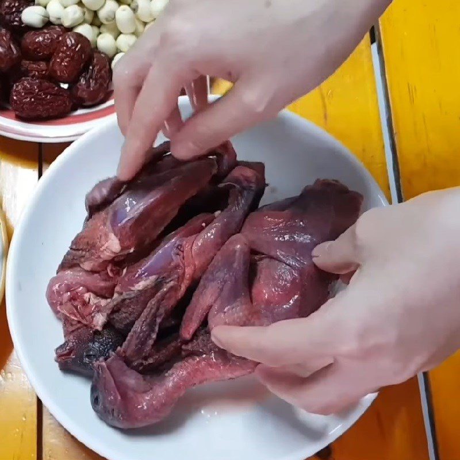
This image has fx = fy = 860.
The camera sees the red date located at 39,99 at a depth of 56.6cm.
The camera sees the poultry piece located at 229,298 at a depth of 47.8cm.
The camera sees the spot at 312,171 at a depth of 55.8cm.
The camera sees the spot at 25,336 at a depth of 49.3cm.
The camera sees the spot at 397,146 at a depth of 60.0cm.
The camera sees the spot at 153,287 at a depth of 48.3cm.
